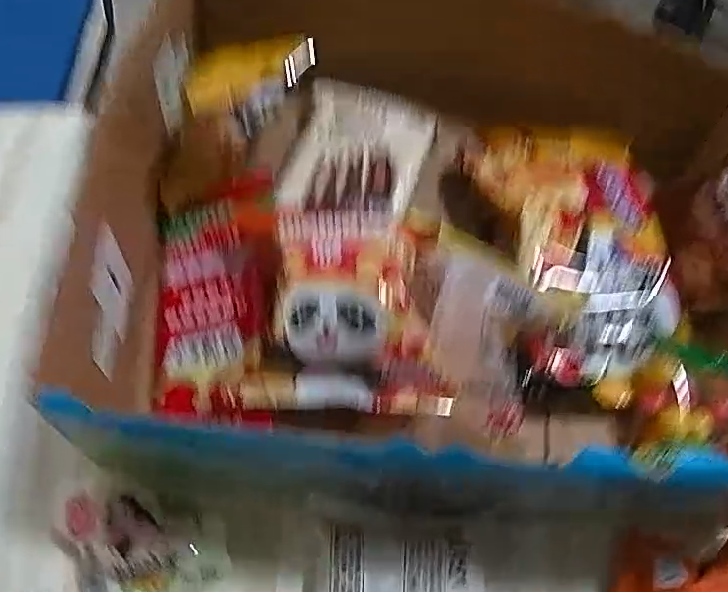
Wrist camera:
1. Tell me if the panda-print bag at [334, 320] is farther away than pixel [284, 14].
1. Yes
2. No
2
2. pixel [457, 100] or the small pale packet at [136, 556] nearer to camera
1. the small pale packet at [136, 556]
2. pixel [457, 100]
1
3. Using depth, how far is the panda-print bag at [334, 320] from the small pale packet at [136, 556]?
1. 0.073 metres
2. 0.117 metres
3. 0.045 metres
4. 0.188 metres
2
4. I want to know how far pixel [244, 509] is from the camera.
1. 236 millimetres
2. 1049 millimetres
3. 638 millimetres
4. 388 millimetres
1
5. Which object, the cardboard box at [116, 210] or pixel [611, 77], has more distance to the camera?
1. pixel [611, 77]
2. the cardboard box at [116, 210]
1
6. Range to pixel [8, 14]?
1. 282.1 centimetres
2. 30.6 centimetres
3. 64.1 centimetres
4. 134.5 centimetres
3
